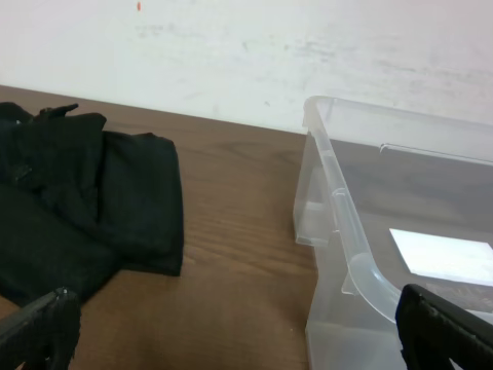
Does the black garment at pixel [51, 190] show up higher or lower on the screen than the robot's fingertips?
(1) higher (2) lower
1
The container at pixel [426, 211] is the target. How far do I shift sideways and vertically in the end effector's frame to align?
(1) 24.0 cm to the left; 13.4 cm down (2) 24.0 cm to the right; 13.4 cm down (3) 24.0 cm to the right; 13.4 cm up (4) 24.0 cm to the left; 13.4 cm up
2
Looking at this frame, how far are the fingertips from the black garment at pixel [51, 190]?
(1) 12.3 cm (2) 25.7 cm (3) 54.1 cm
2
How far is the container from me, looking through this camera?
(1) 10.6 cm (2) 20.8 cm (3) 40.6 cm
3
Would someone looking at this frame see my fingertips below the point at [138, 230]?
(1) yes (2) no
1
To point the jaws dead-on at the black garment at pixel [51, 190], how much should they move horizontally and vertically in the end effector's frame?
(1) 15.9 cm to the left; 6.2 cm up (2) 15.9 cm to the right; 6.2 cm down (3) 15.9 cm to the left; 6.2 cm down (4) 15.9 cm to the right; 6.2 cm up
3
